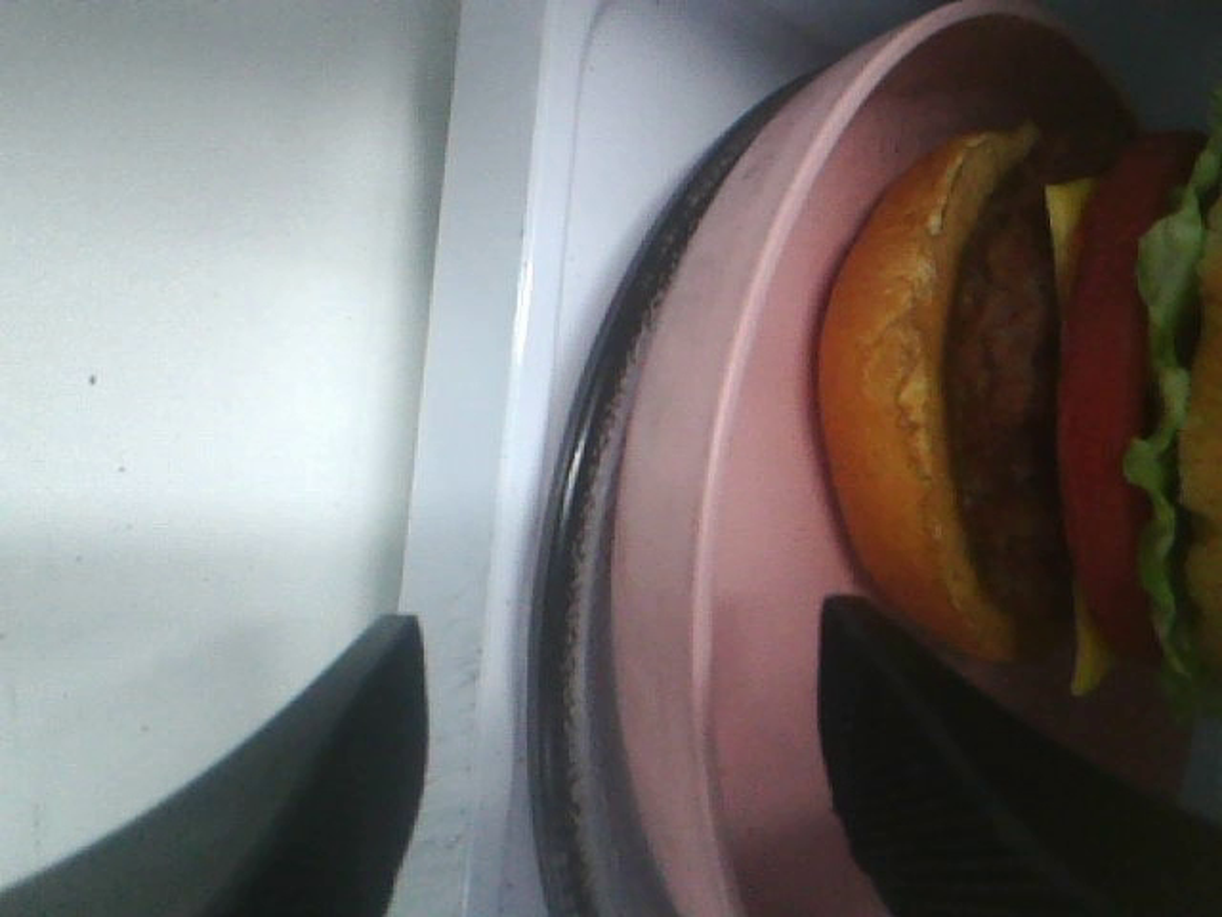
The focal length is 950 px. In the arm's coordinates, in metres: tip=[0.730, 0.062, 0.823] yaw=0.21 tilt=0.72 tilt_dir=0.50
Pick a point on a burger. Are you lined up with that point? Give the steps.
Burger: pixel (1012, 381)
Where the gripper would land if lowered straight down: (456, 593)
Offset right in the picture ~ 0.075 m
Offset up in the picture ~ 0.033 m
Picture right, in the arm's axes = (cos(yaw), sin(yaw)) = (cos(0.21), sin(0.21)) = (0.978, 0.208)
Picture up, in the arm's axes = (-sin(yaw), cos(yaw)) = (-0.208, 0.978)
Move = offset right * picture right + offset up * picture up = 0.075 * (0.978, 0.208) + 0.033 * (-0.208, 0.978) = (0.066, 0.048) m
New position = tip + move = (0.730, 0.062) + (0.066, 0.048) = (0.796, 0.110) m
Distance to move = sqrt(0.066**2 + 0.048**2) = 0.082 m
Lined up (within 0.02 m)? 0.082 >= 0.02, so no
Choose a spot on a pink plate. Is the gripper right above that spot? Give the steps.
Pink plate: pixel (747, 572)
Where the gripper would land if lowered straight down: (456, 593)
Offset right in the picture ~ 0.053 m
Offset up in the picture ~ -0.004 m
Picture right, in the arm's axes = (cos(yaw), sin(yaw)) = (cos(0.21), sin(0.21)) = (0.978, 0.208)
Picture up, in the arm's axes = (-sin(yaw), cos(yaw)) = (-0.208, 0.978)
Move = offset right * picture right + offset up * picture up = 0.053 * (0.978, 0.208) + (-0.004) * (-0.208, 0.978) = (0.053, 0.007) m
New position = tip + move = (0.730, 0.062) + (0.053, 0.007) = (0.783, 0.069) m
Distance to move = sqrt(0.053**2 + 0.007**2) = 0.053 m
Lined up (within 0.02 m)? 0.053 >= 0.02, so no
